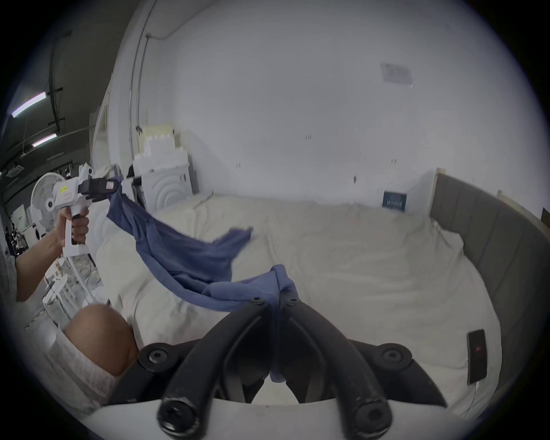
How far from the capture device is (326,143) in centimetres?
101.9

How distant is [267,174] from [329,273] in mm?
1030

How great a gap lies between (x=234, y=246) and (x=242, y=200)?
26.23 inches

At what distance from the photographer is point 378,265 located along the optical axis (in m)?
0.460

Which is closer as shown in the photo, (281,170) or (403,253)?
(403,253)

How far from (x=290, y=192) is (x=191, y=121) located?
1379mm

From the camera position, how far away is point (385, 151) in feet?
2.817

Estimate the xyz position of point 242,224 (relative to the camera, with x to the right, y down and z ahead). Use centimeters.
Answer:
(-16.6, 2.2, 82.8)

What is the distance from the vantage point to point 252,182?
1.408 m

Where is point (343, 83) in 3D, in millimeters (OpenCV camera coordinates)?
(468, -928, 780)

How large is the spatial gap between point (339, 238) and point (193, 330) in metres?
0.611

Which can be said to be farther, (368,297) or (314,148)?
(314,148)

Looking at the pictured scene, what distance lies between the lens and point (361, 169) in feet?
3.224

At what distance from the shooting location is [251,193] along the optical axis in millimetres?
1450

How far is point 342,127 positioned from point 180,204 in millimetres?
1380

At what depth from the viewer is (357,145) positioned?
0.932 metres

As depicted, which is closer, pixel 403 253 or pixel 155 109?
pixel 403 253

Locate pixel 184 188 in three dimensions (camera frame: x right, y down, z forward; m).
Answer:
(-0.946, -0.336, 1.519)

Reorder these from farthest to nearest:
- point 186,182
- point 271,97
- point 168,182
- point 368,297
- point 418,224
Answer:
point 186,182, point 168,182, point 271,97, point 418,224, point 368,297

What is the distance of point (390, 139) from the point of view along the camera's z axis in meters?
0.810

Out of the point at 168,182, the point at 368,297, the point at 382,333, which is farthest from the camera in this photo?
the point at 168,182

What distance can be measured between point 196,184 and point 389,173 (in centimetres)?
189.0

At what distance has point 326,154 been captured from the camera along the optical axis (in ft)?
3.457
